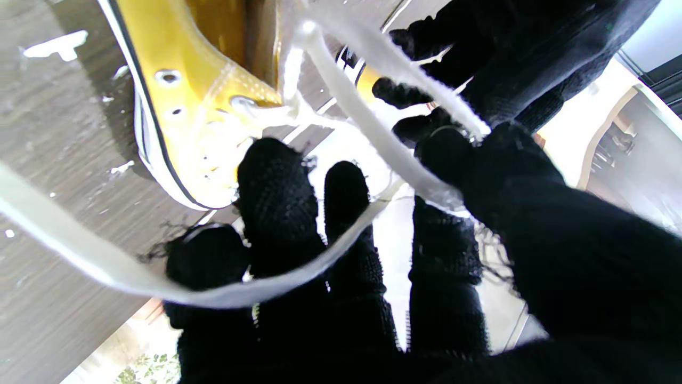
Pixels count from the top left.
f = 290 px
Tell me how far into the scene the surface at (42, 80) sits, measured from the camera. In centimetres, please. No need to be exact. Depth: 11 centimetres.
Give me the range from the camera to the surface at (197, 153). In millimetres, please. The surface at (197, 153) sits about 161 millimetres away.
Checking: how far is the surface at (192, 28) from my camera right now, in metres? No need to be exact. Close to 0.08 metres.
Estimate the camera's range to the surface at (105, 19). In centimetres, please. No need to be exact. It's 11 centimetres away.
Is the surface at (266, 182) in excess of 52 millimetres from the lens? Yes.
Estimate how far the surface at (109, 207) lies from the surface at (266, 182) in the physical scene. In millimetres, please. Somewhere around 194 millimetres.
